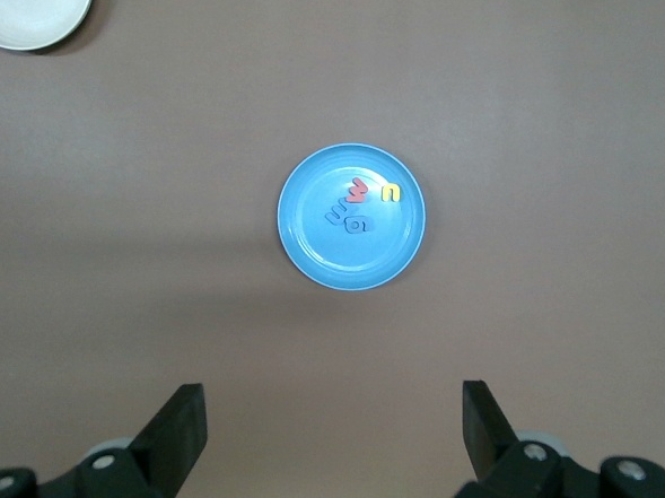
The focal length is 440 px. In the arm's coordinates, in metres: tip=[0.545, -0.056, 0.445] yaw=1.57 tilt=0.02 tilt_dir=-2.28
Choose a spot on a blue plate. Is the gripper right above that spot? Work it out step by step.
Blue plate: pixel (352, 216)
Spot straight below the gripper: (358, 239)
Offset right in the picture: about -0.007 m
Offset up in the picture: about 0.032 m
Picture right, in the arm's axes = (cos(yaw), sin(yaw)) = (cos(1.57), sin(1.57)) = (0.001, 1.000)
Picture up, in the arm's axes = (-sin(yaw), cos(yaw)) = (-1.000, 0.001)
Move = offset right * picture right + offset up * picture up = -0.007 * (0.001, 1.000) + 0.032 * (-1.000, 0.001) = (-0.032, -0.007) m
Target = tip + move = (0.545, -0.056) + (-0.032, -0.007) = (0.513, -0.063) m
Length of the move = sqrt((-0.032)^2 + (-0.007)^2) = 0.033 m
Lined up (within 0.02 m)? 0.033 >= 0.02, so no
